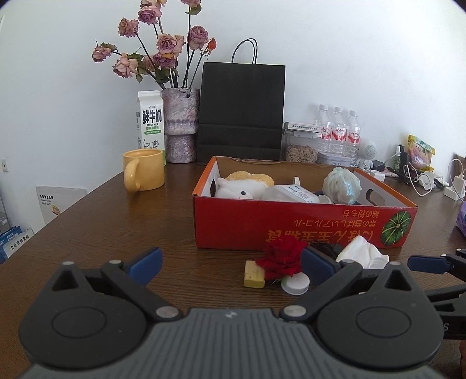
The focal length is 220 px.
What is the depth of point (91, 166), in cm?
80.2
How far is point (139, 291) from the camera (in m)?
0.069
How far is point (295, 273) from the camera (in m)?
0.211
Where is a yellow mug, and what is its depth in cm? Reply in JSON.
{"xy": [143, 165], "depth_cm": 42.2}
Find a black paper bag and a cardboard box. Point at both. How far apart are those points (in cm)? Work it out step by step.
Black paper bag: pixel (241, 98), depth ≈ 60.4 cm
Cardboard box: pixel (229, 224), depth ≈ 25.0 cm
Difference across the image ≈ 32.3 cm
Depth difference = 60.4 − 25.0 = 35.4 cm
Distance = √(difference across the image² + depth difference²) = √(32.3² + 35.4²) = 47.9 cm
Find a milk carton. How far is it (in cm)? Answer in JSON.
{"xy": [149, 115], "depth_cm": 56.6}
